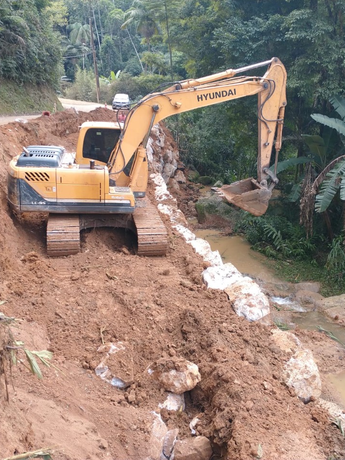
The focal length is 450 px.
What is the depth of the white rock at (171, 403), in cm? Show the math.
Edge pixels: (158, 405), (185, 405)
Actual span ≈ 30.4 cm
Span in the image = 185 - 158 = 27 px
Distance from the camera = focal length · actual span / span in the image = 450 · 30.4 / 27 = 506.7 cm
